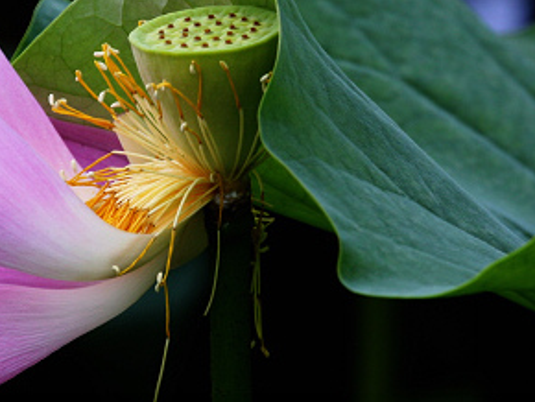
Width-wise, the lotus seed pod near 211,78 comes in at 1.1 inches.
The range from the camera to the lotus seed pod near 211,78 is 13.7 inches.
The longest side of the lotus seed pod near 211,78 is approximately 1.5 inches.
